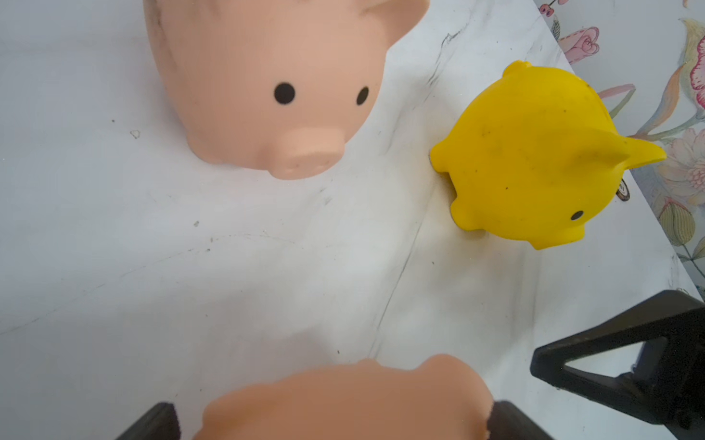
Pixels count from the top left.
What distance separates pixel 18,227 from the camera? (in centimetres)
12.1
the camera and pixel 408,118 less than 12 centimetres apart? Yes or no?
No.
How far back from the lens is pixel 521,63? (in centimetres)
23.7
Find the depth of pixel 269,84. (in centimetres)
11.5
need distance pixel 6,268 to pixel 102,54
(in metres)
0.108
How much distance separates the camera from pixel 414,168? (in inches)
10.2
